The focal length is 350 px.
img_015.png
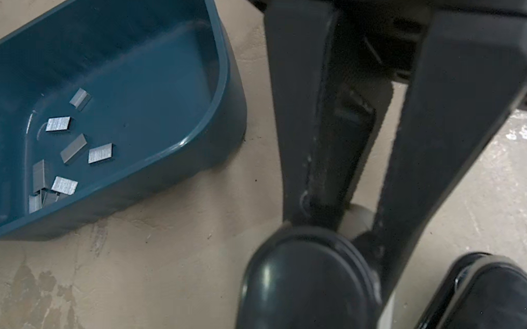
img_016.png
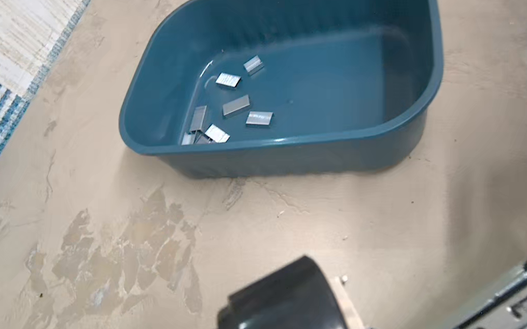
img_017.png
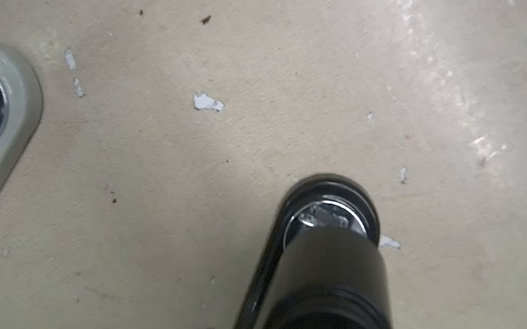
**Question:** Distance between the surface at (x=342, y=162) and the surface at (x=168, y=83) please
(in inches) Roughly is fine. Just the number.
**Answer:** 3

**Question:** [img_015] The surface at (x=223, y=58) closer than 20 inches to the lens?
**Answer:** yes

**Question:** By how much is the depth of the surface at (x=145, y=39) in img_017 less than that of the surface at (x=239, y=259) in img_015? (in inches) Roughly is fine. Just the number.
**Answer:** 5

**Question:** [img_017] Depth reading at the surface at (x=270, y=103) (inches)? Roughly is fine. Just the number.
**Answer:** 5

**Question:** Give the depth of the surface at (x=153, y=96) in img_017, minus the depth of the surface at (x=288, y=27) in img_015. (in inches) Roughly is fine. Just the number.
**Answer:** 2

